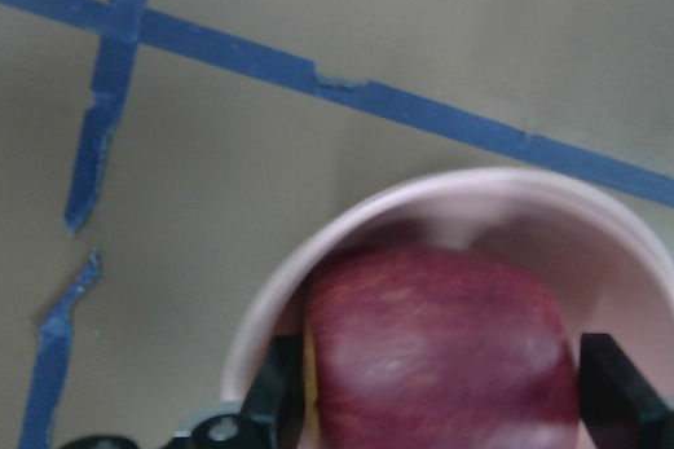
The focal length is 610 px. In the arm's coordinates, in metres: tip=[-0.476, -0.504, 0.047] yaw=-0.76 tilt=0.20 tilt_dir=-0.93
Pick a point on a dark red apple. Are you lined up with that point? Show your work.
Dark red apple: pixel (446, 396)
Where the gripper would land: (439, 365)
Gap right in the picture: about -0.003 m
Gap up in the picture: about 0.001 m
Picture right, in the arm's axes = (cos(yaw), sin(yaw)) = (cos(-0.76), sin(-0.76)) = (0.725, -0.689)
Picture up, in the arm's axes = (-sin(yaw), cos(yaw)) = (0.689, 0.725)
Move = gap right * picture right + gap up * picture up = -0.003 * (0.725, -0.689) + 0.001 * (0.689, 0.725) = (-0.001, 0.003) m
New position = tip + move = (-0.476, -0.504) + (-0.001, 0.003) = (-0.477, -0.501) m
Length of the move = sqrt((-0.001)^2 + 0.003^2) = 0.003 m
Lined up (within 0.02 m)? 0.003 < 0.02, so yes
